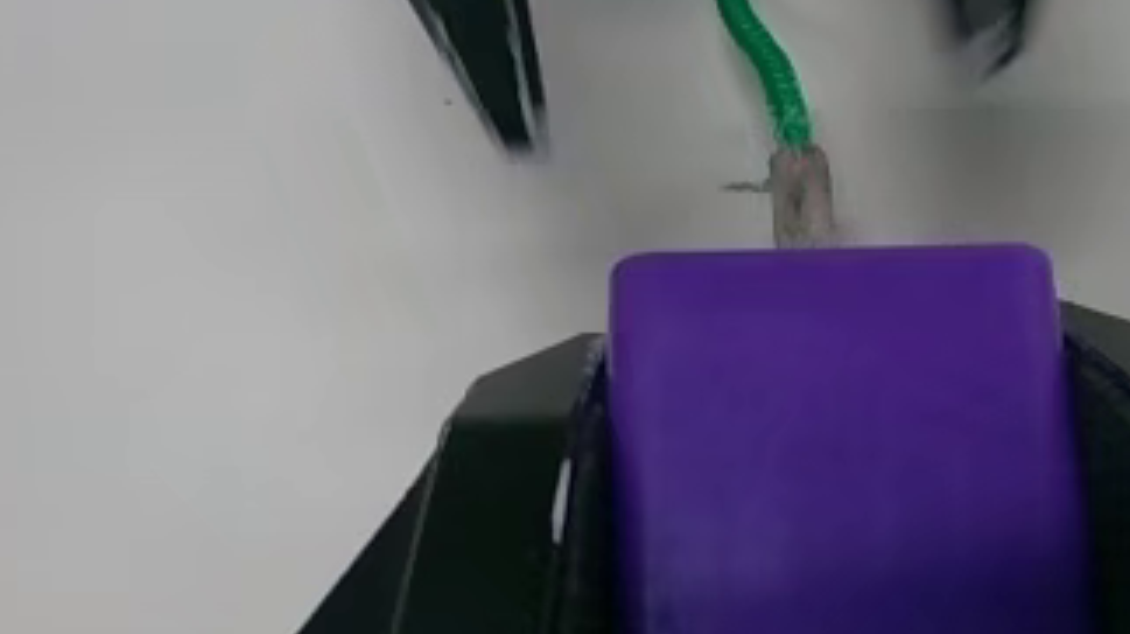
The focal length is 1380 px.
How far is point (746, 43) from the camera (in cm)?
12.3
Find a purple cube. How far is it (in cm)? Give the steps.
Pixel: (855, 474)
Edges: (618, 496), (1079, 475)
Apparent size = √((1079 − 618)² + (496 − 475)²) = 461 px
Physical size ≈ 2.7 cm
Depth = focal length × physical size / apparent size = 1380 × 2.7 / 461 = 8.1 cm
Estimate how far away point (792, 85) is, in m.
0.120
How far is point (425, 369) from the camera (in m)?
0.115
